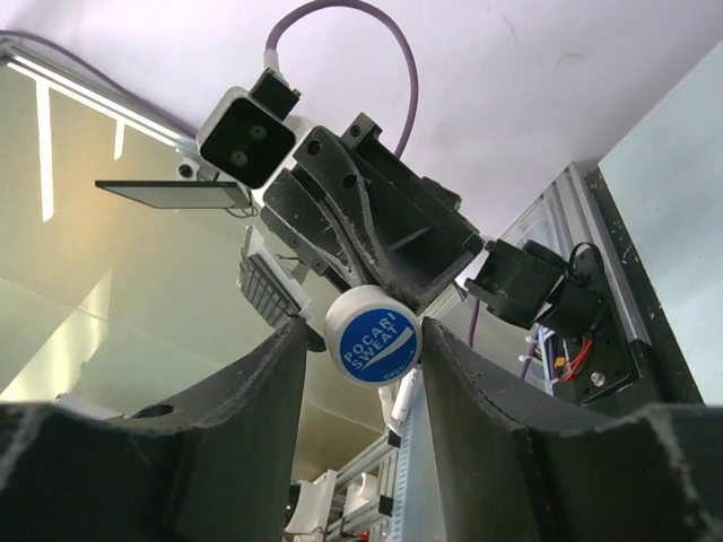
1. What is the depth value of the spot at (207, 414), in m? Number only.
0.069
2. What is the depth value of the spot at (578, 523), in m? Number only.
0.047
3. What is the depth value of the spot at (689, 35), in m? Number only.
0.572
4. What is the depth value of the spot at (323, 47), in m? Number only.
0.667
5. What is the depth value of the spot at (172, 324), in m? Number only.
1.176
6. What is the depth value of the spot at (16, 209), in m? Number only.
1.006
